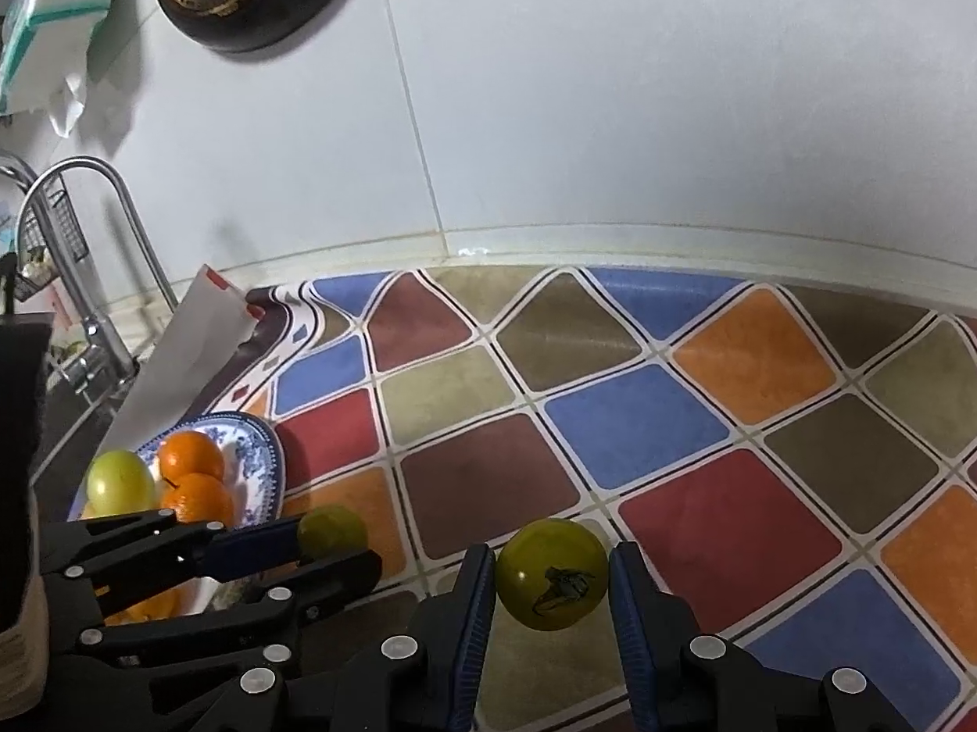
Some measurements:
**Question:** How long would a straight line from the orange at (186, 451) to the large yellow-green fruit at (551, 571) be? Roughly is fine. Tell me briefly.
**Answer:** About 221 mm, straight-line.

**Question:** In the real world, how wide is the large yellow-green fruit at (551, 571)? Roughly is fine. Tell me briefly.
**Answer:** Approximately 29 mm.

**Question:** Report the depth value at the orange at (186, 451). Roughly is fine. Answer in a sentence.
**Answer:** It's about 207 mm away.

